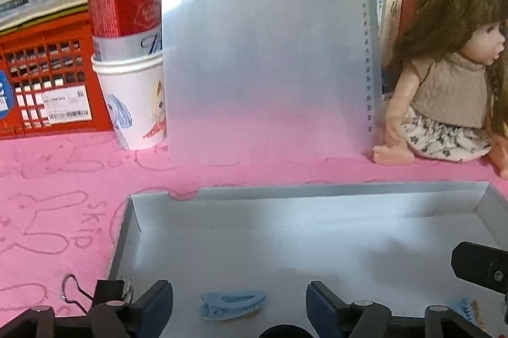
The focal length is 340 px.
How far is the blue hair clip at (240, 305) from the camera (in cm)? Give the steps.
True size ~ 3.6 cm
Endpoints: (200, 307), (262, 304)
Apparent size = sqrt((262 - 200)**2 + (307 - 304)**2) = 62 px
Distance from the camera = focal length * true size / apparent size = 340 * 3.6 / 62 = 19.7 cm
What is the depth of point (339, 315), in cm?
10.5
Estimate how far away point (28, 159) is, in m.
0.33
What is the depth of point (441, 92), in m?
0.32
